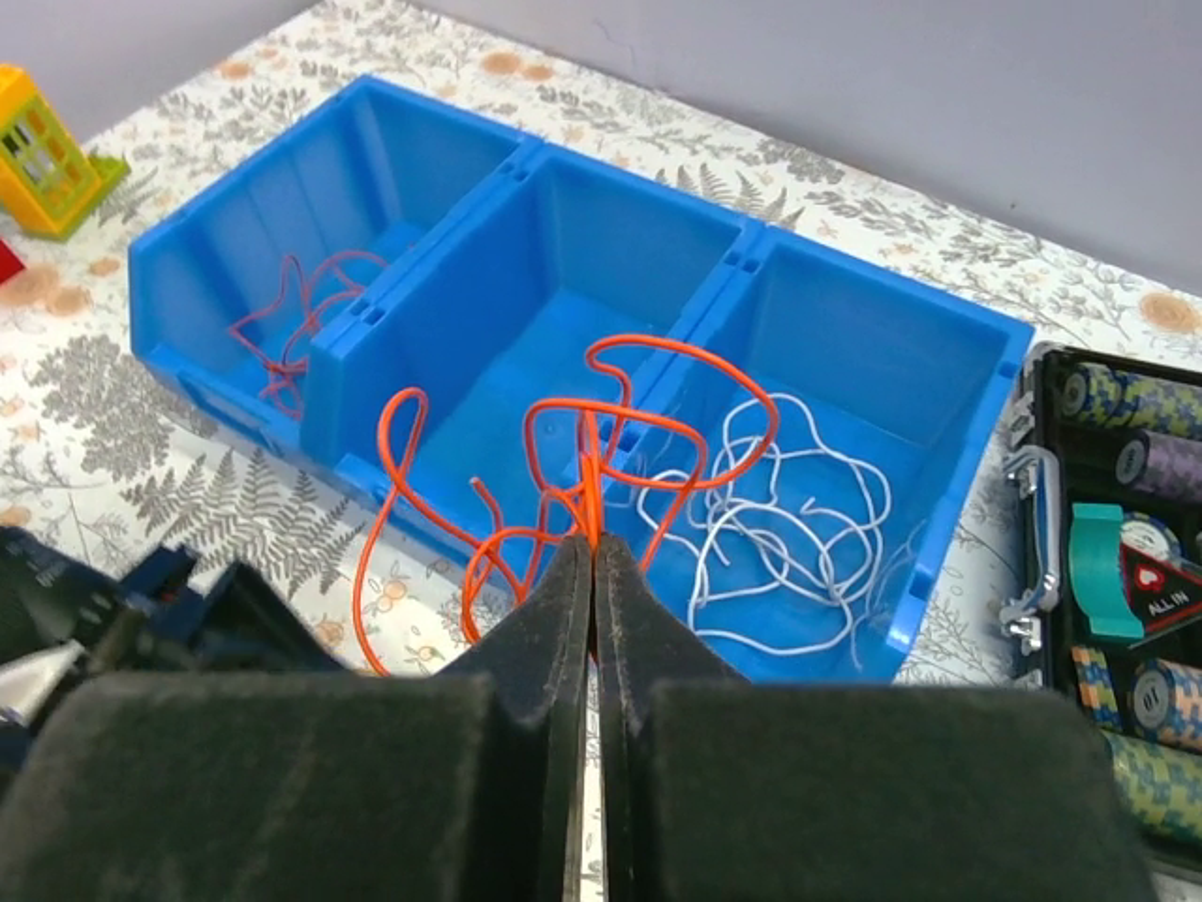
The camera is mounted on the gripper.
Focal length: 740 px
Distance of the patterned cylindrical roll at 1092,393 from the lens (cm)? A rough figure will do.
44
